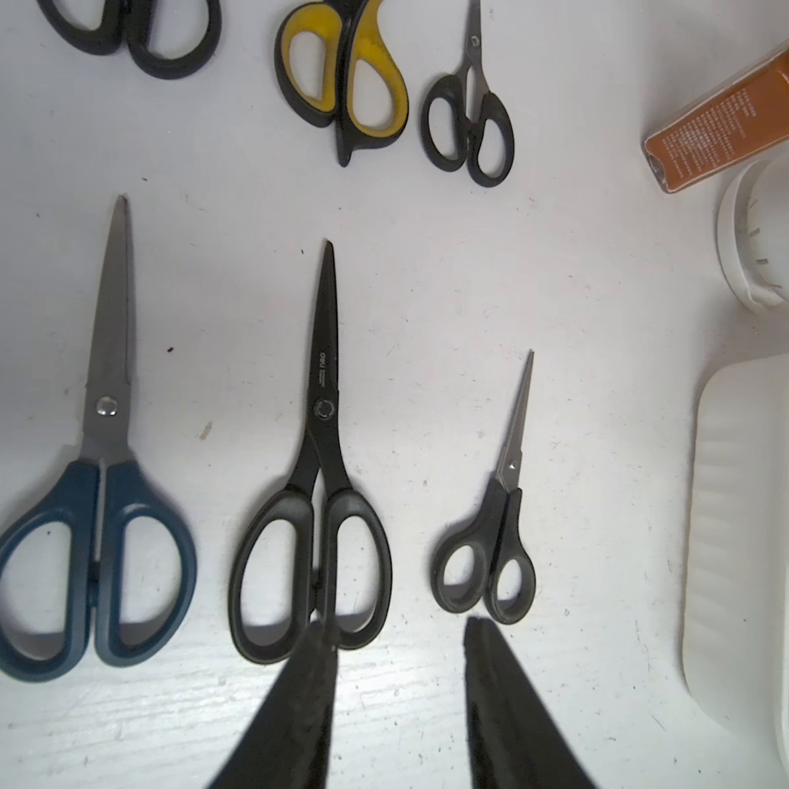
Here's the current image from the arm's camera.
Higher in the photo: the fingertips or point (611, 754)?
the fingertips

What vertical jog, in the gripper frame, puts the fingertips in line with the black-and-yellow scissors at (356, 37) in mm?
133 mm up

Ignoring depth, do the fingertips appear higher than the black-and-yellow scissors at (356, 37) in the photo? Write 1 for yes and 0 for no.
0

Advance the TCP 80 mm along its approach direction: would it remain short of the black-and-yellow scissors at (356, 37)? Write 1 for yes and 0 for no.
1

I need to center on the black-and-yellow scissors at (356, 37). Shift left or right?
left

